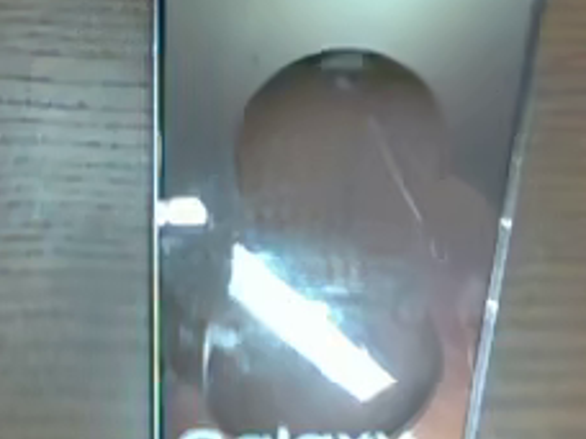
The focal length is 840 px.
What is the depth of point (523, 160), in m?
0.193
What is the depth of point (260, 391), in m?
0.196
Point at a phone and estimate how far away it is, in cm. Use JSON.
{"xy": [345, 14], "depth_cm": 16.5}
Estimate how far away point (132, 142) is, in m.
0.180
